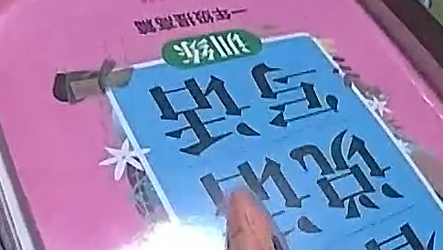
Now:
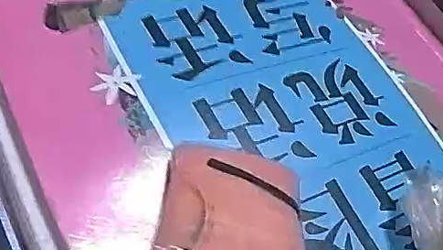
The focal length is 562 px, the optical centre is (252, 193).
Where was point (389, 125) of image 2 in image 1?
[395, 196]
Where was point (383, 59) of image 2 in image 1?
[389, 127]
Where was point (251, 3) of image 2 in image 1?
[259, 72]
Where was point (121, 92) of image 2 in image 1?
[129, 166]
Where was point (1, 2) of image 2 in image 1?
[10, 71]
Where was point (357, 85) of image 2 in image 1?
[364, 156]
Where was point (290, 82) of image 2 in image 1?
[297, 155]
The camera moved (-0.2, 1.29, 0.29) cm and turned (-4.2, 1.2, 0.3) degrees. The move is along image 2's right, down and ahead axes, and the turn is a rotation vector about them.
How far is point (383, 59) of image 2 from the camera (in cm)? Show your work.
Same point in image 1: (389, 127)
Lens distortion: too large to triangulate
Depth: about 25.4 cm
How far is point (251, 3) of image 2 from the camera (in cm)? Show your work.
Same point in image 1: (259, 72)
Lens distortion: too large to triangulate
Depth: about 24.9 cm
